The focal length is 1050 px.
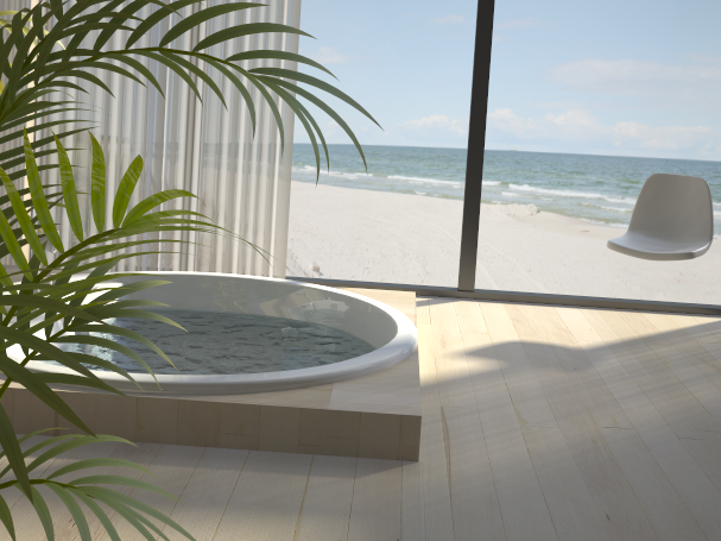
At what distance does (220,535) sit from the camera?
236 cm

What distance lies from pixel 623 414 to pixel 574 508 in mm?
831

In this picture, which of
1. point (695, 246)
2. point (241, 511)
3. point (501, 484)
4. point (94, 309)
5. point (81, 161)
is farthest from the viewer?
point (81, 161)

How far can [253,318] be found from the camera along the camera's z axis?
4.28 meters

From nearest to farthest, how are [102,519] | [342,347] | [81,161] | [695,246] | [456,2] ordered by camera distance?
[102,519], [342,347], [695,246], [81,161], [456,2]

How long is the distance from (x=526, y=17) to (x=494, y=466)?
1267 cm

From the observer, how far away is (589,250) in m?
15.1

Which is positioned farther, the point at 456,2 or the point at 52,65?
the point at 456,2

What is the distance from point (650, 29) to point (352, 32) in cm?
420

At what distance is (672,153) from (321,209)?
5.05 meters

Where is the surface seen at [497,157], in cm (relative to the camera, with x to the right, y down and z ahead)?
(197, -163, 1507)

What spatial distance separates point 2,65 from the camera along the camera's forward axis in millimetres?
1283

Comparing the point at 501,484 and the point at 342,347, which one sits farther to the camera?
the point at 342,347

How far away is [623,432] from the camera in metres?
3.21

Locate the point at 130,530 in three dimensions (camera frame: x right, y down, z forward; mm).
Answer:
(-497, 558, 2357)

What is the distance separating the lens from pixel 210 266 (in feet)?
16.3

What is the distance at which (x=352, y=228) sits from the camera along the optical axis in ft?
50.1

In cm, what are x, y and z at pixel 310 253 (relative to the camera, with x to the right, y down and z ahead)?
(-72, -25, 1527)

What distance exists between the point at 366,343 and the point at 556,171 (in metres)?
11.5

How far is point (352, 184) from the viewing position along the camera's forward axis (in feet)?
49.7

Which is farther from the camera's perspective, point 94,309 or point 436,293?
point 436,293

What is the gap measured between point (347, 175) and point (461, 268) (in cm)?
1026

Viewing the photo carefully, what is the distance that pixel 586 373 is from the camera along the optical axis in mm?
3825
